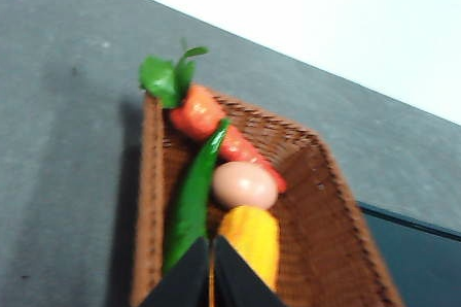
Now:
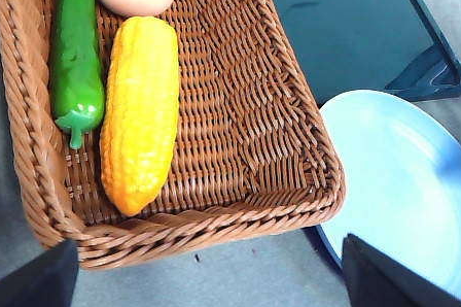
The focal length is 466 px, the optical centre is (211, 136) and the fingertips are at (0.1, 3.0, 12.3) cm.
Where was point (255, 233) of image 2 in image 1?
out of view
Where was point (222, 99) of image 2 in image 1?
[311, 304]
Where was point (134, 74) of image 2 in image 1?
[240, 249]
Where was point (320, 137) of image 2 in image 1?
out of view
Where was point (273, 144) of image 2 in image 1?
out of view
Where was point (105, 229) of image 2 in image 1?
out of view
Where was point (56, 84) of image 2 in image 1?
[169, 247]
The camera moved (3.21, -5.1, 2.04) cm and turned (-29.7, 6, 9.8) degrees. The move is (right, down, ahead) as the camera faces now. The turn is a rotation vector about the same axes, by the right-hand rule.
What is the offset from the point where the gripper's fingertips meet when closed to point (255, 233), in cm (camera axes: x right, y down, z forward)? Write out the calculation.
In image 1: out of view, so can't triangulate
Depth by eye ≈ 26.0 cm
Right of the camera = (x - centre x) · depth / focal length = (255 - 211) · 26.0 / 466 = 2.5 cm
Down from the camera = (y - centre y) · depth / focal length = (233 - 136) · 26.0 / 466 = 5.4 cm
Offset = (right, down, depth) - fingertips = (2.5, 5.4, 26.0) - (0.1, 3.0, 12.3) = (2.4, 2.4, 13.7) cm
If I closed now, would that point be between the fingertips? no
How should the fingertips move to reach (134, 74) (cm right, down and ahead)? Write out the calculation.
In image 1: (240, 249)
Lens distortion: small
With the camera's turn undone = (240, 249) rotated by (29.7, -6, -9.8) degrees = (188, 0)
Disparity in y = 0 - 74 = -74 px
Pixels from centre = 0 - 136 = -136 px
Depth = (focal length · move down - pixels from centre · move ahead) / disparity = (466 · (-5.1) - (-136) · 2.04) / (-74) = (-2376.6 - (-277.44)) / (-74) = -2099.16 / (-74) = 28.4 cm
Right of the camera = (x - centre x) · depth / focal length = (134 - 211) · 28.4 / 466 = -4.7 cm
Down from the camera = (y - centre y) · depth / focal length = (74 - 136) · 28.4 / 466 = -3.8 cm
Offset = (right, down, depth) - fingertips = (-4.7, -3.8, 28.4) - (0.1, 3.0, 12.3) = (-4.8, -6.8, 16.1) cm
If I closed now, would that point be between the fingertips? no
